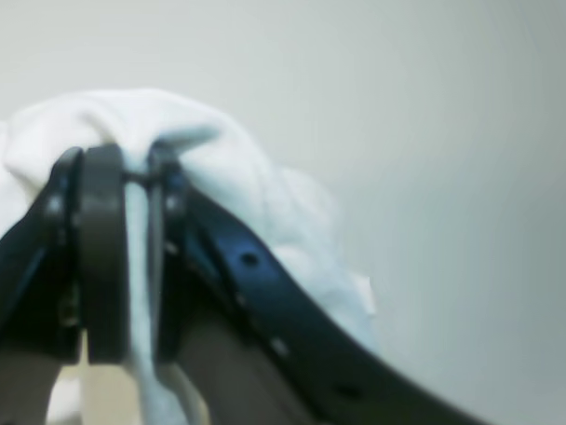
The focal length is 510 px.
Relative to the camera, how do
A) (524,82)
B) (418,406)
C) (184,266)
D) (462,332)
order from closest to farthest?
(418,406)
(184,266)
(462,332)
(524,82)

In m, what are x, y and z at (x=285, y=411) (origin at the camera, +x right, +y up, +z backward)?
(0.000, -0.024, -0.063)

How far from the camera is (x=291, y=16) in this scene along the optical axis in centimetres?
42.7

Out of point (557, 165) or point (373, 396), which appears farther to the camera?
point (557, 165)

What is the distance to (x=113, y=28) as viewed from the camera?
1.311ft

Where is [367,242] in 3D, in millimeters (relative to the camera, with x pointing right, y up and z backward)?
(45, -17, -315)

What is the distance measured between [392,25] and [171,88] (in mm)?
182

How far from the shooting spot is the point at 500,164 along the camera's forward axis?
1.173 ft

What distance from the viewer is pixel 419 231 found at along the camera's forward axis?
1.062 feet

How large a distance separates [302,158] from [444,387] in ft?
0.50

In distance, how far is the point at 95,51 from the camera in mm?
382

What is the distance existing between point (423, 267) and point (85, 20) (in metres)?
0.32

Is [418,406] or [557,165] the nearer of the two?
[418,406]

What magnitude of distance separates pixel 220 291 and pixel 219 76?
0.32 metres

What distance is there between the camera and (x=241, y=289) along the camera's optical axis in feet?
0.25

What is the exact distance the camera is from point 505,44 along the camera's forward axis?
1.388 ft

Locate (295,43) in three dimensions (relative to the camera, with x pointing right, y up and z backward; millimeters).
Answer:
(7, 130, -407)

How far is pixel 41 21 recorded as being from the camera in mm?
398

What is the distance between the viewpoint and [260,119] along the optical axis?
1.174ft

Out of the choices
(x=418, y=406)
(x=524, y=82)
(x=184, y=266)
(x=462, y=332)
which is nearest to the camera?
(x=418, y=406)

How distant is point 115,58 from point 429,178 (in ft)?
0.79

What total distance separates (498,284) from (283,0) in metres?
0.28
